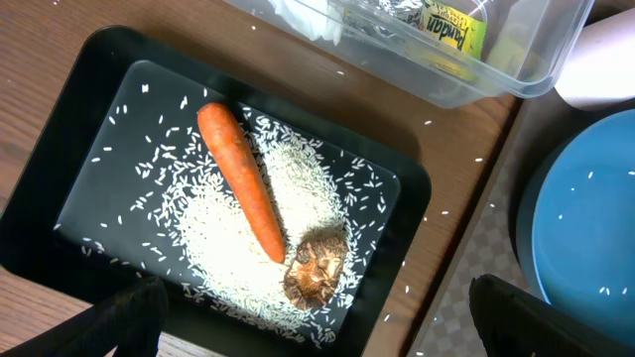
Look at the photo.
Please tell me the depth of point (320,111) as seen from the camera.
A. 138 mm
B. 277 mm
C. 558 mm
B.

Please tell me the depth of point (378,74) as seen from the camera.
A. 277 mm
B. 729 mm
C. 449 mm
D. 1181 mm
A.

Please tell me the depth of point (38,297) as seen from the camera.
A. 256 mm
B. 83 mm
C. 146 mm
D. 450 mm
A.

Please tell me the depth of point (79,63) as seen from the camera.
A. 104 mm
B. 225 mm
B.

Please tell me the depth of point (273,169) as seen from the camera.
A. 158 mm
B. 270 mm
B.

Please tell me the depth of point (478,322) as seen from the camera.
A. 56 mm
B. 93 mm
B.

